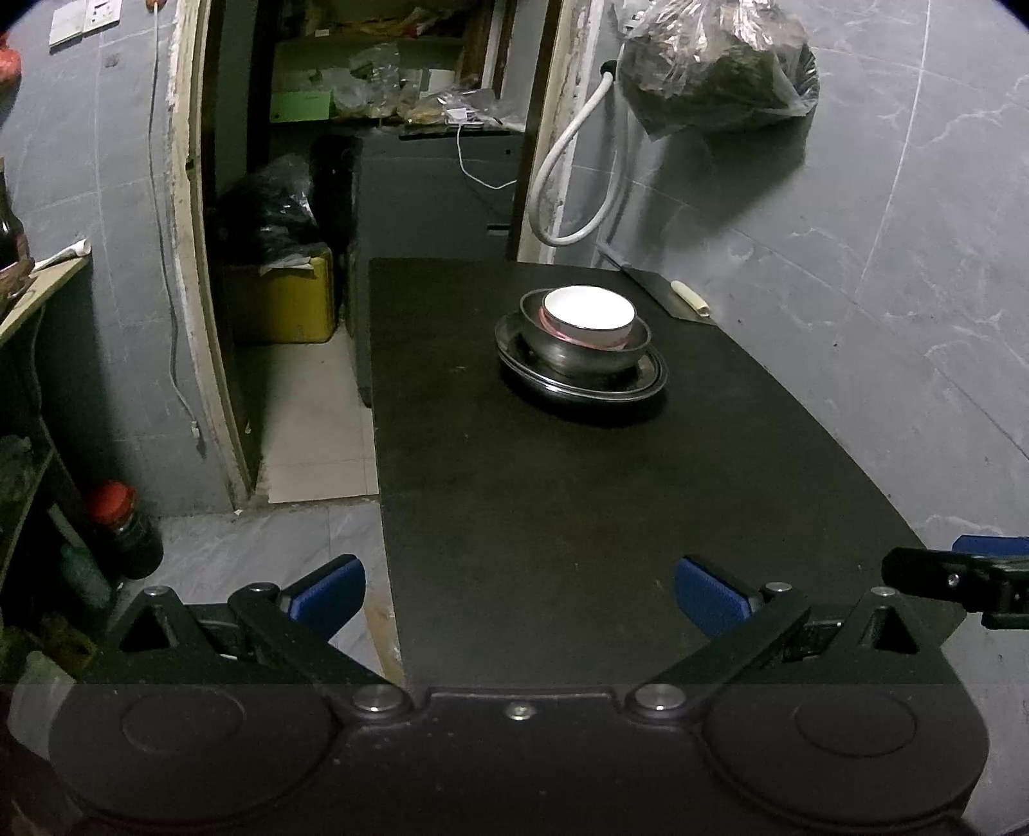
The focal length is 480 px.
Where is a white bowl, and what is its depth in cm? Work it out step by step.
Pixel: (598, 318)
Endpoints: (544, 299), (631, 328)
Apparent span = √((631 − 544)² + (328 − 299)²) = 92 px
Real span ≈ 8.3 cm
Depth = focal length × real span / apparent span = 480 × 8.3 / 92 = 43.3 cm
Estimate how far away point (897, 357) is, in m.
0.379
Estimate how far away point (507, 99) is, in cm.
129.8
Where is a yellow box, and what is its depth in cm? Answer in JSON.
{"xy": [287, 303], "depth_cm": 162.0}
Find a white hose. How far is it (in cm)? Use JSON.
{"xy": [605, 88], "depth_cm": 68.8}
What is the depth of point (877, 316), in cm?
39.5
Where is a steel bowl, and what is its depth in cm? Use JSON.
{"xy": [570, 358], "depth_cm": 40.2}
